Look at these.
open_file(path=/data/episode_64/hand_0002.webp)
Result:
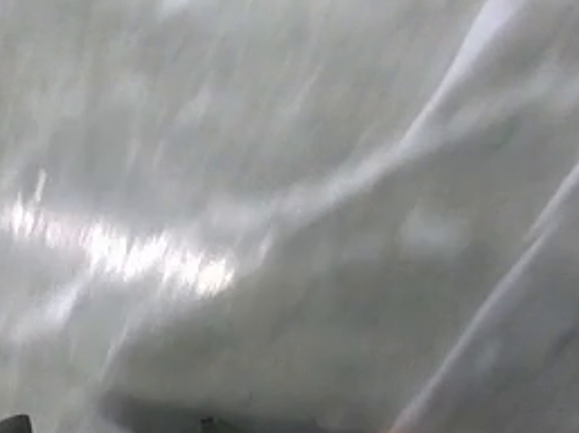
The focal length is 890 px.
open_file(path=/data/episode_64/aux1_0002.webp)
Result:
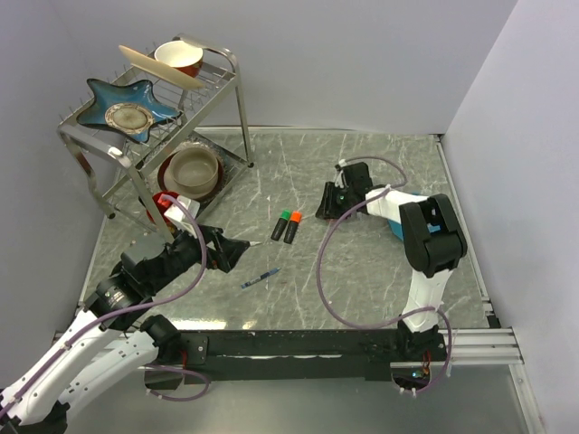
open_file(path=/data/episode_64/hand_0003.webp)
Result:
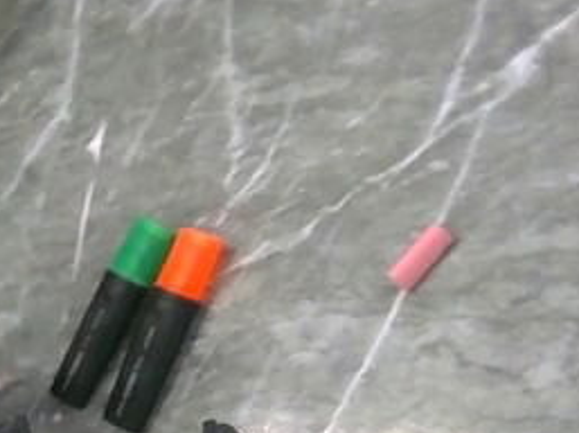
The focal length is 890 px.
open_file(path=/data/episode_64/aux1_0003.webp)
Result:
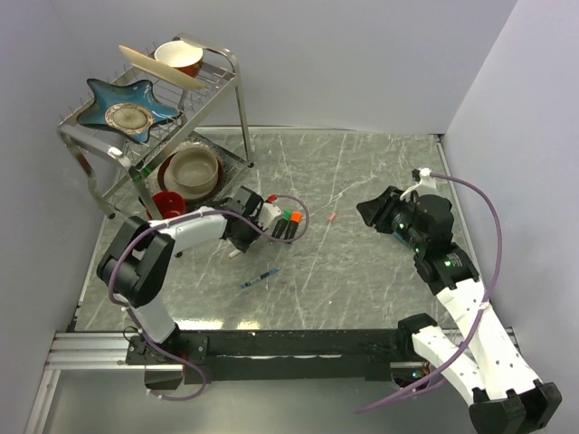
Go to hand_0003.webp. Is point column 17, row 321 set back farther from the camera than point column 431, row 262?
yep
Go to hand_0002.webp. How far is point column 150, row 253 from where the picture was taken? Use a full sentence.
Point column 150, row 253 appears at a camera distance of 0.144 m.
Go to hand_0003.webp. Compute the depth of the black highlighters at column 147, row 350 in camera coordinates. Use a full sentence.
The camera depth at the black highlighters at column 147, row 350 is 0.428 m.
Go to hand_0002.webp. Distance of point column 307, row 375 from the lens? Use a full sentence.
The distance between the lens and point column 307, row 375 is 0.139 m.
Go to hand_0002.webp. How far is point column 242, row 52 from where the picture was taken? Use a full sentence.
The camera sees point column 242, row 52 at a depth of 0.132 m.
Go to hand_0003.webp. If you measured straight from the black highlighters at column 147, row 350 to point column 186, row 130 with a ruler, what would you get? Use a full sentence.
Measured point to point, the black highlighters at column 147, row 350 and point column 186, row 130 are 0.129 m apart.
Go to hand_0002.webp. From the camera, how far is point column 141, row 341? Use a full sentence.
Measured from the camera, point column 141, row 341 is 0.149 m away.
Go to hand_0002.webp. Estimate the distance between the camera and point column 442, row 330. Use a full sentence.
The range from the camera to point column 442, row 330 is 0.130 m.
